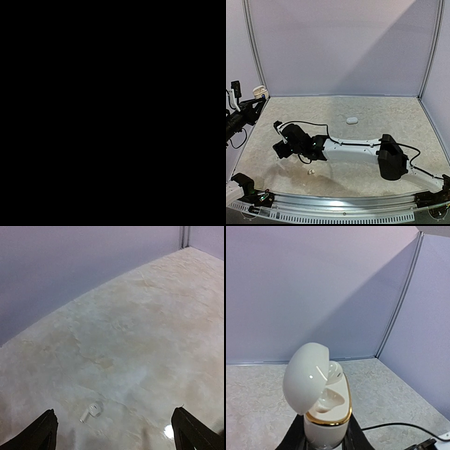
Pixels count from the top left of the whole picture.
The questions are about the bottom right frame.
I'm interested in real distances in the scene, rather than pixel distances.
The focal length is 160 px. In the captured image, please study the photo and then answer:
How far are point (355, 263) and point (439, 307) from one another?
0.550 metres

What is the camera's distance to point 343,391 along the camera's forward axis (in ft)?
0.238

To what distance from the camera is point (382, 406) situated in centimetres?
63.4

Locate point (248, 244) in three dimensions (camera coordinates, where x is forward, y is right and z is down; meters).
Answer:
(0.410, -0.294, -0.317)

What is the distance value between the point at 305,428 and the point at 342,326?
0.771m

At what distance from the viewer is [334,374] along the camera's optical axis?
7.8 centimetres

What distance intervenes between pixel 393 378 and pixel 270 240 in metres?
0.919

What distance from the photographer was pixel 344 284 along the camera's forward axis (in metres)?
0.710

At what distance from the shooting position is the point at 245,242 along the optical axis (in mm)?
399

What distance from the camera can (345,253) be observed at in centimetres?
62.9

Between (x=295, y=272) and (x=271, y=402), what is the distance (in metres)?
0.480

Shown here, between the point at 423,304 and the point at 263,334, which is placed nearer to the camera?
the point at 263,334

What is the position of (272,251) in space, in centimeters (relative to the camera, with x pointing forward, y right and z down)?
(47.1, -22.5, -30.6)

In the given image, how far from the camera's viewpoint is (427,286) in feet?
2.766

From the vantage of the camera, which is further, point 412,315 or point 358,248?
point 412,315

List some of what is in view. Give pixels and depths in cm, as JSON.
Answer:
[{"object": "white-and-gold charging case", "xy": [326, 410], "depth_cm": 6.4}]

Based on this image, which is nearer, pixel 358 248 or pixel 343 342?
pixel 358 248

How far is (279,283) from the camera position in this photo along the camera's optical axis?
544 mm
